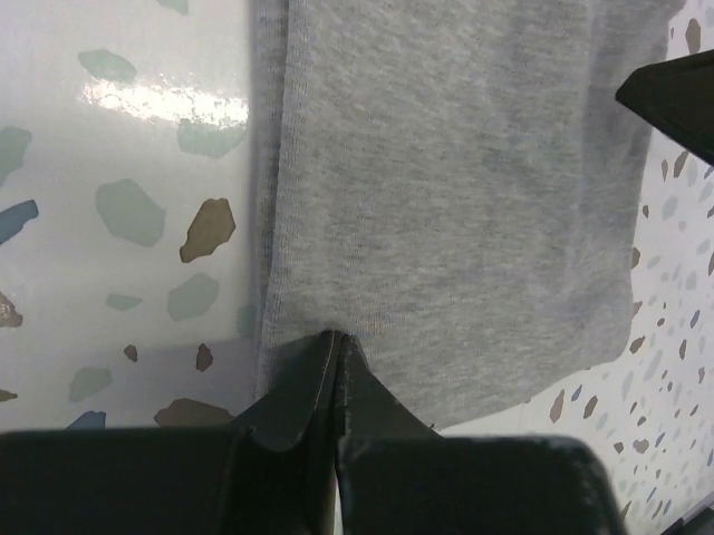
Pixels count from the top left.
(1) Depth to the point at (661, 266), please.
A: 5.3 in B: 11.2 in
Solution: B: 11.2 in
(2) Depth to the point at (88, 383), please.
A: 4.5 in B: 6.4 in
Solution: A: 4.5 in
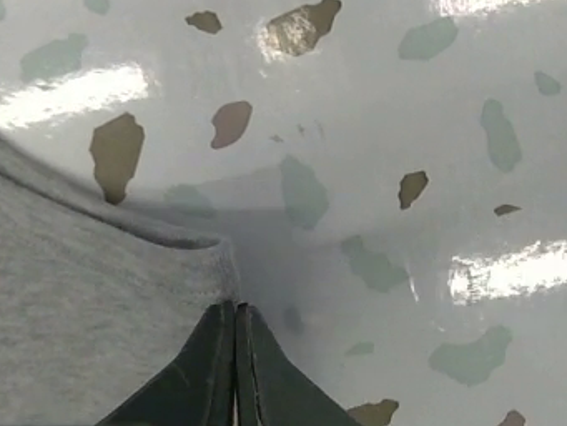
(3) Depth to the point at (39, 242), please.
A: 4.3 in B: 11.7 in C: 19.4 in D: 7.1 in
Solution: D: 7.1 in
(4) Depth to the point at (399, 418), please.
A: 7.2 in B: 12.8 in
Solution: A: 7.2 in
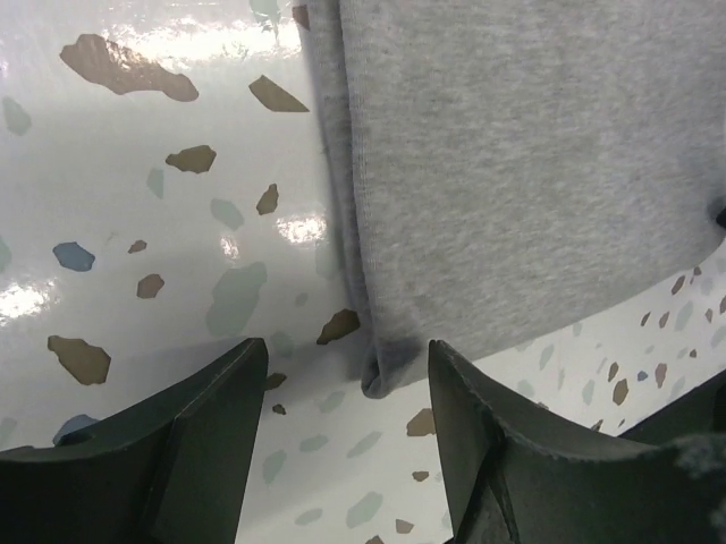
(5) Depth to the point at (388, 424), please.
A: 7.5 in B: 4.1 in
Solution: A: 7.5 in
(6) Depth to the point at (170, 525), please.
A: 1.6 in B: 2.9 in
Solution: B: 2.9 in
